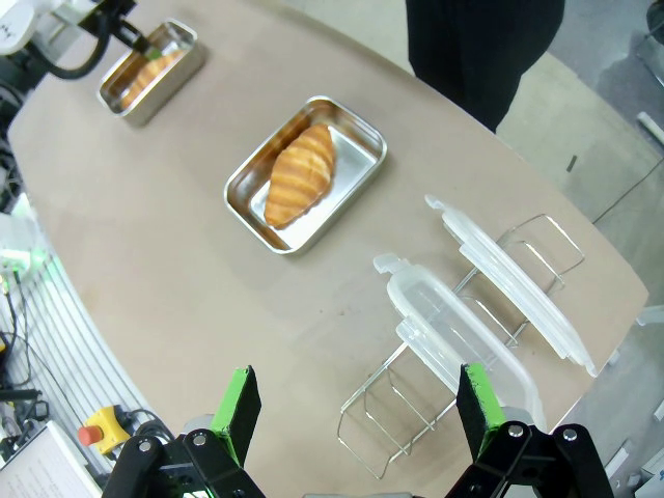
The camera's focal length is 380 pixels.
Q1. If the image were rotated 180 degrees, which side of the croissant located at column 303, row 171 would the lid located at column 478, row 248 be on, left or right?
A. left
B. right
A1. A

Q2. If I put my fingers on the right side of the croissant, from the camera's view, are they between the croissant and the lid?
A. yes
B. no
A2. A

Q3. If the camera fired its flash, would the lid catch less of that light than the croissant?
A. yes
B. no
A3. B

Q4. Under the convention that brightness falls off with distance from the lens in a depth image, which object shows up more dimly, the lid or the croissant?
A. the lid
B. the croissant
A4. B

